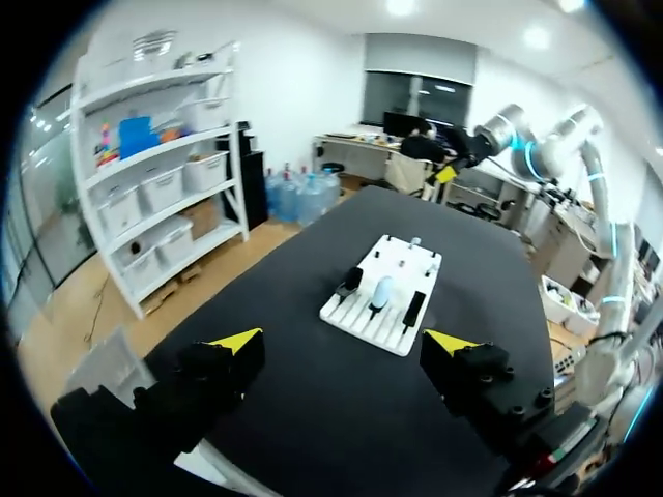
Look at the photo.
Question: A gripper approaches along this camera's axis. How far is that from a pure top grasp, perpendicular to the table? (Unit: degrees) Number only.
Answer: 55

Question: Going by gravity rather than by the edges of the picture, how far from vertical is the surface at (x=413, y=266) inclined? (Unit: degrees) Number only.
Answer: 90

